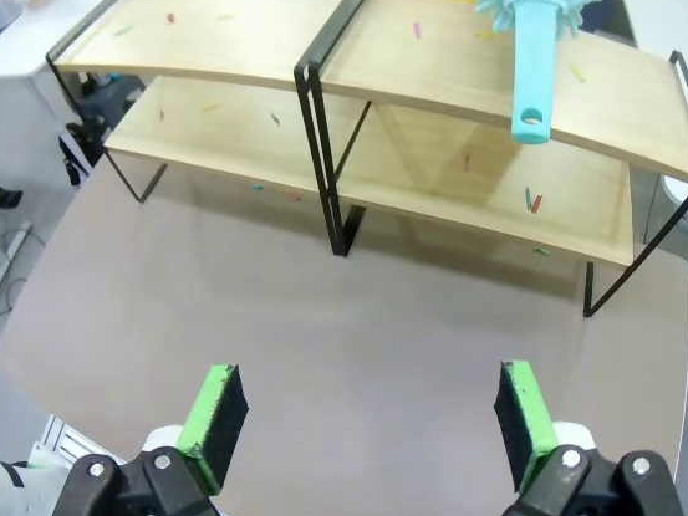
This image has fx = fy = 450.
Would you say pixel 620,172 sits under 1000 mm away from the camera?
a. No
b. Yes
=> b
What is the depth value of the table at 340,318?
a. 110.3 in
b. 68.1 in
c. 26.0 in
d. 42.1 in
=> c
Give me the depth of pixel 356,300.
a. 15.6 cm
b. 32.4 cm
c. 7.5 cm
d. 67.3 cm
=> d
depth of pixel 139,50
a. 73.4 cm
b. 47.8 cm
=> b
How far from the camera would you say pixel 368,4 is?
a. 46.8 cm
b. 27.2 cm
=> a
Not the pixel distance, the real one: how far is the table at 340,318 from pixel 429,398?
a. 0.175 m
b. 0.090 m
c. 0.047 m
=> a
